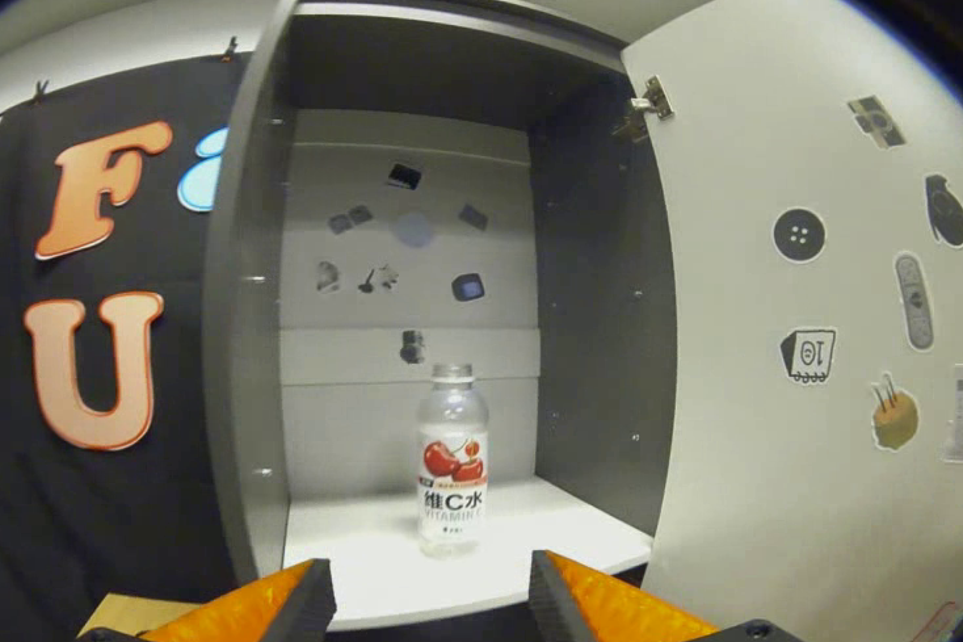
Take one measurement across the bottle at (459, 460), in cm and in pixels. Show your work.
Actual span ≈ 6.1 cm
Edges: (417, 460), (488, 460)
Apparent span = 488 − 417 = 71 px
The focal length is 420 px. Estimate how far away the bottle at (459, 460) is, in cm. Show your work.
Distance = focal length × actual span ÷ apparent span = 420 × 6.1 ÷ 71 = 36.1 cm
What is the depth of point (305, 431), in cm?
50.4
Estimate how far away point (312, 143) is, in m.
0.504
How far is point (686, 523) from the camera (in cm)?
29.3
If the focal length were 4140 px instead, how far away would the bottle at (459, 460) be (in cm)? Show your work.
Distance = focal length × actual span ÷ apparent span = 4140 × 6.1 ÷ 71 = 355.7 cm
